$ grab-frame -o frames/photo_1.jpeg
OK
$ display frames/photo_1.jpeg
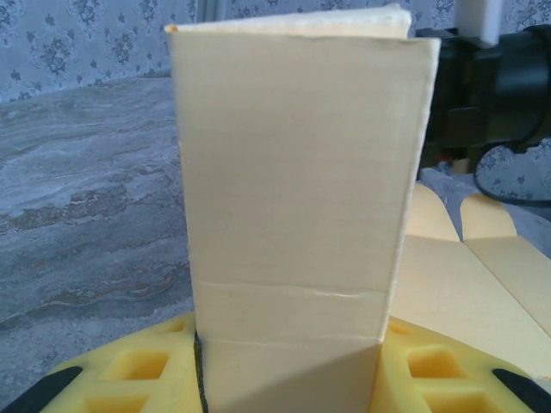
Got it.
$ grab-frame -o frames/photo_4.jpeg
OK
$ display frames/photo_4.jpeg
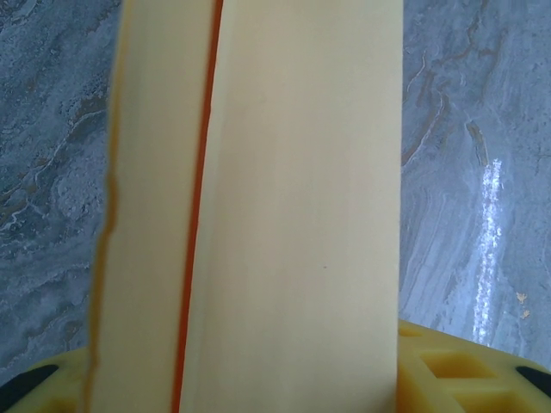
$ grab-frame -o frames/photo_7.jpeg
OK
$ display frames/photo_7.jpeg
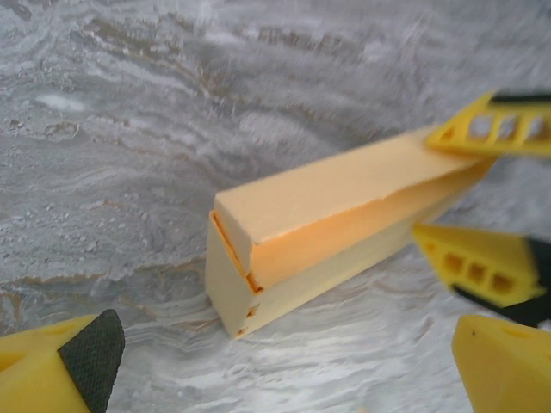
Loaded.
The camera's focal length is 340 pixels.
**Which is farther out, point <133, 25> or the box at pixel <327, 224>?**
Point <133, 25>

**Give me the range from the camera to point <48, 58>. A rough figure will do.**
0.27 metres

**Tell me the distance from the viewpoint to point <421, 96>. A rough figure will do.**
0.37 metres

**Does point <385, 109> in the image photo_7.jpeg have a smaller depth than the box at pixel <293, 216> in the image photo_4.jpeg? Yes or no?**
No

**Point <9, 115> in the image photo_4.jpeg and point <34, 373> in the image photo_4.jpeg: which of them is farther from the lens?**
Point <9, 115> in the image photo_4.jpeg

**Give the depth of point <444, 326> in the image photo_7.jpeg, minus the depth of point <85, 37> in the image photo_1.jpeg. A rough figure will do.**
-0.24 metres

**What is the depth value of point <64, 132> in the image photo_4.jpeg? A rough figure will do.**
0.19 metres

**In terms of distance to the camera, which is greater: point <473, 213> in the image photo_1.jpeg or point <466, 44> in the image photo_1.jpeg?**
Point <473, 213> in the image photo_1.jpeg

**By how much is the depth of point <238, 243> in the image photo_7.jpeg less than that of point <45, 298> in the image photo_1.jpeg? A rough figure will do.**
0.10 metres

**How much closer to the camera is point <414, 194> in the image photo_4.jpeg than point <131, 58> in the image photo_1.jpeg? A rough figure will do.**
0.42 metres

